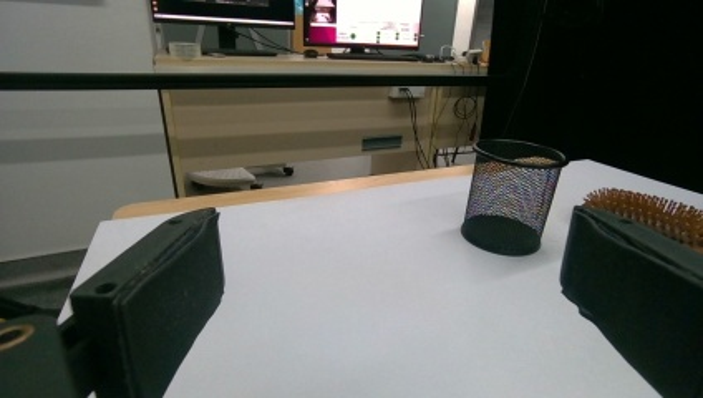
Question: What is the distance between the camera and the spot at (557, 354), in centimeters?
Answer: Approximately 24.5 centimeters.

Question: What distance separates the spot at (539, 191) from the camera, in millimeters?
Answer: Close to 333 millimeters.

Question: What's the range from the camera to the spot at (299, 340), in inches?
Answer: Looks like 9.8 inches.

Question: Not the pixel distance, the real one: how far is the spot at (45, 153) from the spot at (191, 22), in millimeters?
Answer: It's about 800 millimeters.

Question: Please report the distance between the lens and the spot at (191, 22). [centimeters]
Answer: About 156.9 centimeters from the camera.

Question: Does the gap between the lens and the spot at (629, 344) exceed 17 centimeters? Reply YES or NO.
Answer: NO

